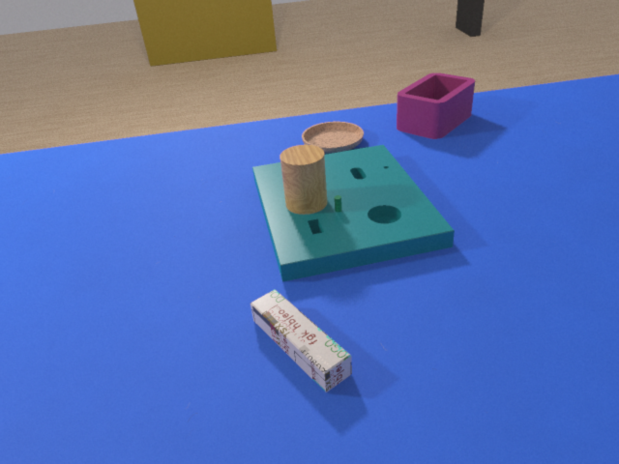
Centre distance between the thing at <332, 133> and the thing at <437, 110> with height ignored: 12.0 cm
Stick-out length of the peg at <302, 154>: 4.4 cm
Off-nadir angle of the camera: 55°
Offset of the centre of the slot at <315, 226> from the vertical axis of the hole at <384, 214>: 5.5 cm
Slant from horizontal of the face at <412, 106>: 90°
